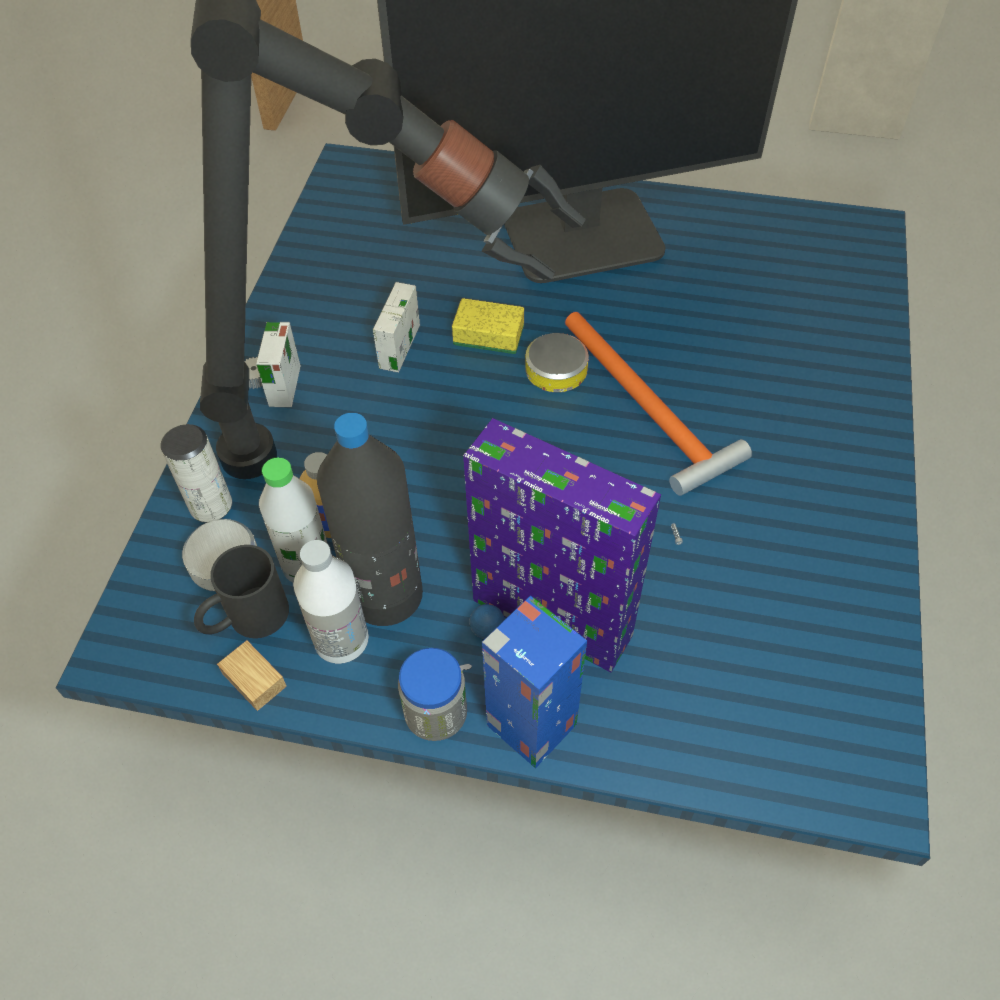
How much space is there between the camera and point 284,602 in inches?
45.62

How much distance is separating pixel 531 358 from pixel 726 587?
1.334 ft

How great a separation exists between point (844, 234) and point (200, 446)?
1.017m

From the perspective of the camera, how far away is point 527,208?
62.19 inches

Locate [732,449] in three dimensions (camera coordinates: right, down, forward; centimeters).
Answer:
(29.4, -6.4, 127.8)

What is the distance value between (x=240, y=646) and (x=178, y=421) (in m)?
1.480

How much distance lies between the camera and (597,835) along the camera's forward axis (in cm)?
188.2

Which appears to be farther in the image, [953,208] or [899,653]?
[953,208]

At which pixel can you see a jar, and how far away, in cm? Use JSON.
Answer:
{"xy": [432, 694], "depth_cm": 101.5}

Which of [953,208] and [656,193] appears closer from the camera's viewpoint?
[656,193]

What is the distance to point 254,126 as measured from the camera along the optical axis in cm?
316.9

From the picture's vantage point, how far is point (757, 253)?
60.14 inches

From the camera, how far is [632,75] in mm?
1345

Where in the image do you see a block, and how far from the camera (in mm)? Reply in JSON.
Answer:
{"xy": [252, 675], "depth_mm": 1108}

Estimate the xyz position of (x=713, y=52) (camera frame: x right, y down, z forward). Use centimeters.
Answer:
(28.5, -59.8, 135.0)

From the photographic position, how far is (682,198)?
1.604 meters

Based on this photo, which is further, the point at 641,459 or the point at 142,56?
the point at 142,56

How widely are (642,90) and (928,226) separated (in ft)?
5.956

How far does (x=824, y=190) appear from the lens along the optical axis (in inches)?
116.25
